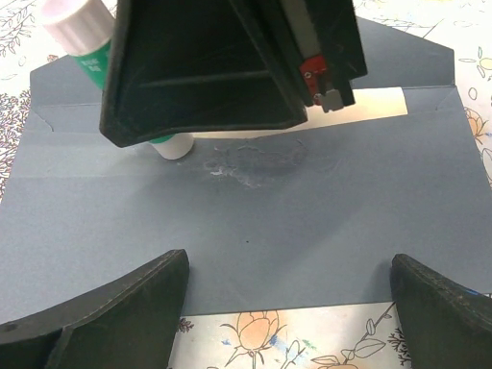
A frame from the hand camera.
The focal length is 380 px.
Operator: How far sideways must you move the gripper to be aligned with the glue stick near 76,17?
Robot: left: 6.3 centimeters
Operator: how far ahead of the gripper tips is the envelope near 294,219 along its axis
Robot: about 2.1 centimeters
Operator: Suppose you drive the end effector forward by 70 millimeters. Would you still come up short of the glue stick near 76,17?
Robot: no
